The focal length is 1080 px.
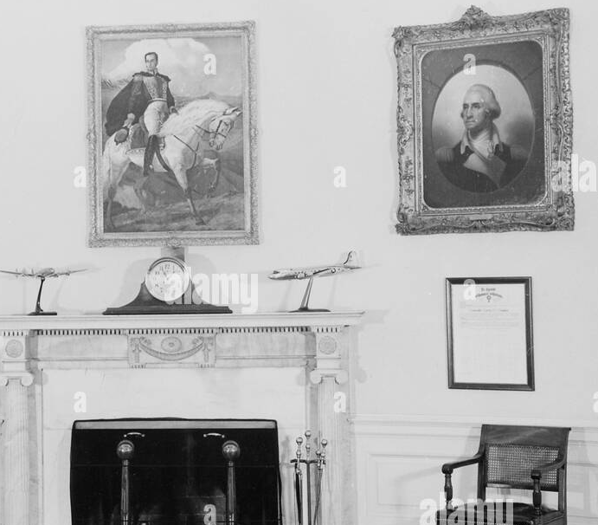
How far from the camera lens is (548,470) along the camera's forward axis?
21.3 feet

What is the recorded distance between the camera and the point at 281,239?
7.37 metres

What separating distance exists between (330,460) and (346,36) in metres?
2.81

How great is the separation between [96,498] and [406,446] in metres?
2.07

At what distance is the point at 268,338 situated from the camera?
7158 millimetres

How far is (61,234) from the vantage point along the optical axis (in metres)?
7.33

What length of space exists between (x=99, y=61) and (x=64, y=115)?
0.44 meters

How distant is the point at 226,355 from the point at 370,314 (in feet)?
3.30

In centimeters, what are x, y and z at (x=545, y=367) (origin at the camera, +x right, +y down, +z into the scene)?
(155, 67, 693)

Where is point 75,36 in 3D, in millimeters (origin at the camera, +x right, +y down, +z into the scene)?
(-1525, -1537, 7395)

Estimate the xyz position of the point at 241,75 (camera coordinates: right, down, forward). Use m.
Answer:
(-0.39, -1.26, 7.39)

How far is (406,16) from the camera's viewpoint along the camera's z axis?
7.31 m

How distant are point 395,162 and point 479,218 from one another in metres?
0.67

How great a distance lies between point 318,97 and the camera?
7396mm

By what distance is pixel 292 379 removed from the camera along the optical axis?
7.20 meters

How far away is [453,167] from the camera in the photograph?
7.15 metres

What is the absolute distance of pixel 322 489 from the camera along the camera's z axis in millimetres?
7003

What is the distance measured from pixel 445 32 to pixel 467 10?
0.62ft
